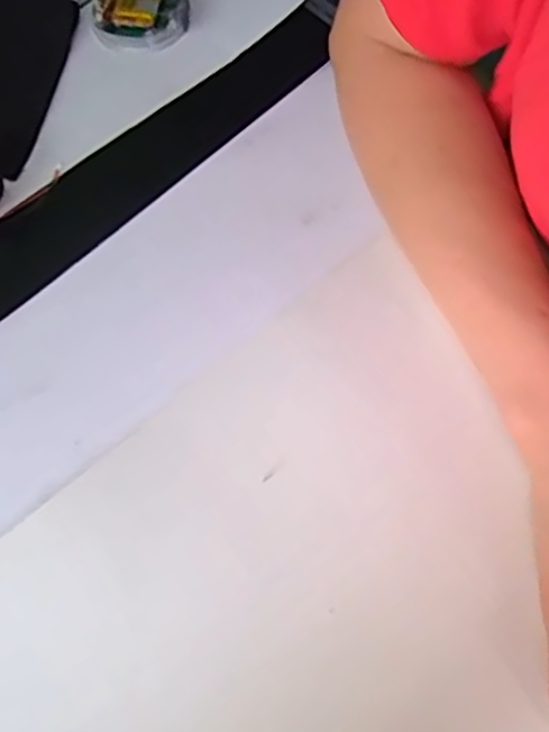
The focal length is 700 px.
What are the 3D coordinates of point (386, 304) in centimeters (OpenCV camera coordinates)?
(6.2, -3.4, 38.1)

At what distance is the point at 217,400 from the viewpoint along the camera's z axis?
364mm

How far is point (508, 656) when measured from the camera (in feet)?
1.039

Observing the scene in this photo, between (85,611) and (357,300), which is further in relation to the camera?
(357,300)

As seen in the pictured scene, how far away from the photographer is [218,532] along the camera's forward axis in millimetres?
351

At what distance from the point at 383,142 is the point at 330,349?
112 millimetres

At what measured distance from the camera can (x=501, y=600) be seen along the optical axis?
0.325 metres

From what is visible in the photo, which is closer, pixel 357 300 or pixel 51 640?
pixel 51 640

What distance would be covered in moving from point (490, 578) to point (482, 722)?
58mm

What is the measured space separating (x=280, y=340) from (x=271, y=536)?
0.098 meters

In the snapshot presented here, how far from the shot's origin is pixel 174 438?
356 millimetres

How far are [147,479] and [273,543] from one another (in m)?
0.068

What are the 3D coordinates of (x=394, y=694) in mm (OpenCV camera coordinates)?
(53, 143, 318)

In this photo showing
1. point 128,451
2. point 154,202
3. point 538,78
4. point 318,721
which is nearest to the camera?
point 538,78

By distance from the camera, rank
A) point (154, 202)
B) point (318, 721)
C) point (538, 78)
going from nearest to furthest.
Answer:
point (538, 78) → point (318, 721) → point (154, 202)

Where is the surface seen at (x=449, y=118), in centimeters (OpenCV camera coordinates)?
(8.7, -12.4, 33.6)

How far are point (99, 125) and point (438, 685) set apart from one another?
34.0 centimetres

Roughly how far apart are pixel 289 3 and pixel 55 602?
35.9cm

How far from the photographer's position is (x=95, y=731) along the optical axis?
32.1 centimetres

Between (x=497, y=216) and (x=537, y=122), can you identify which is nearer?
(x=537, y=122)

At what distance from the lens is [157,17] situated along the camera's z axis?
42.0 centimetres

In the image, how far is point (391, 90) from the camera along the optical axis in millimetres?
339

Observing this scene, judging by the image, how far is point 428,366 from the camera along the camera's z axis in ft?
1.223
